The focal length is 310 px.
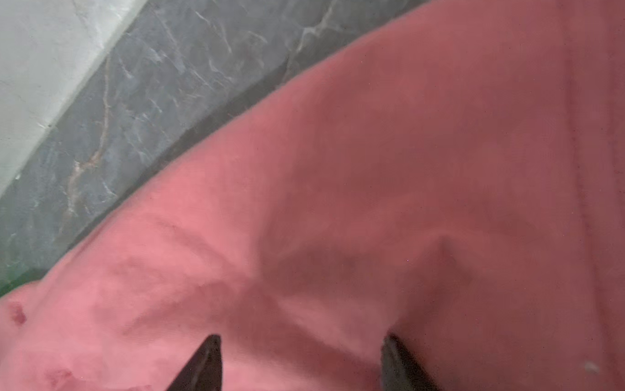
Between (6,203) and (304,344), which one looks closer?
(304,344)

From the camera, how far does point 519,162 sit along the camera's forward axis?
3.24 inches

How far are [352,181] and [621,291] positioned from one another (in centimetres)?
6.9

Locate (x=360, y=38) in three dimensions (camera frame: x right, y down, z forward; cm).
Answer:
(1.6, -5.0, 10.1)

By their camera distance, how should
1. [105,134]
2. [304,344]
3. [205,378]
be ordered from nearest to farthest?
[205,378] → [304,344] → [105,134]

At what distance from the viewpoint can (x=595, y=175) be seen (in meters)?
0.07

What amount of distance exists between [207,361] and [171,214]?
0.07 metres

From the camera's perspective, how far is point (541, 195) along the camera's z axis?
8.1cm

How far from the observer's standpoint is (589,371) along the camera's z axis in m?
0.08

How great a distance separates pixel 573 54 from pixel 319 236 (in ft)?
0.28

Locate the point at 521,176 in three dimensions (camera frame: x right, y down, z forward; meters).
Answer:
(0.055, -0.005, 0.082)

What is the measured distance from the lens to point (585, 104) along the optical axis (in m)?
0.07

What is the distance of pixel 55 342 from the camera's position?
0.552 feet

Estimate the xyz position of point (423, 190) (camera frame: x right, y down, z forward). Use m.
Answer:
(0.033, -0.002, 0.093)

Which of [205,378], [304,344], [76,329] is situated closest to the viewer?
[205,378]

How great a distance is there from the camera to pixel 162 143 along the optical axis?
156mm

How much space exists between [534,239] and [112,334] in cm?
17.1

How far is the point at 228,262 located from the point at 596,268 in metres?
0.11

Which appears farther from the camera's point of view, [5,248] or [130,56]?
[5,248]

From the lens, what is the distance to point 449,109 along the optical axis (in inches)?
3.49

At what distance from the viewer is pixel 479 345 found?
0.09 m

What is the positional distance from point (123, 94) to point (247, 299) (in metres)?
0.14

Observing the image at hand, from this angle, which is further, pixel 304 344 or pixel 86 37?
pixel 86 37
